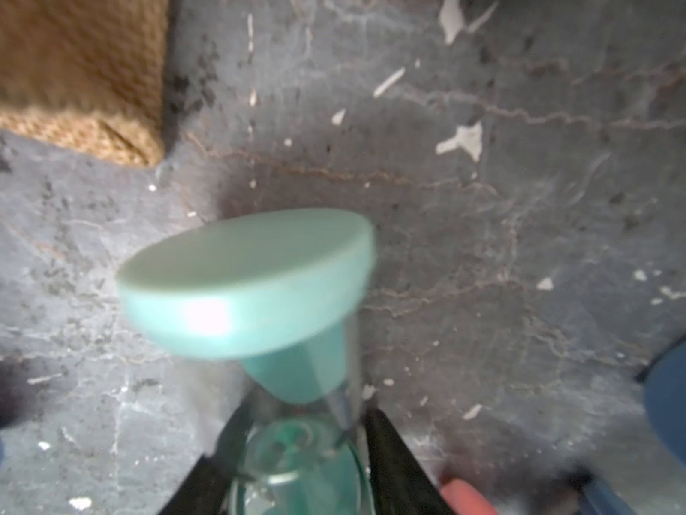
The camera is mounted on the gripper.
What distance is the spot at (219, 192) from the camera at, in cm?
6.9 centimetres
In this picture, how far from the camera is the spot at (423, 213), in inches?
3.0 inches
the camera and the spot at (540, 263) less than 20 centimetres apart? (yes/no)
Yes
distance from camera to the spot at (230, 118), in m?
0.064 metres
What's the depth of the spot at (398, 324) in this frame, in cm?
8.7 centimetres
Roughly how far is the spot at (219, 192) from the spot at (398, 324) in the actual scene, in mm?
60 millimetres
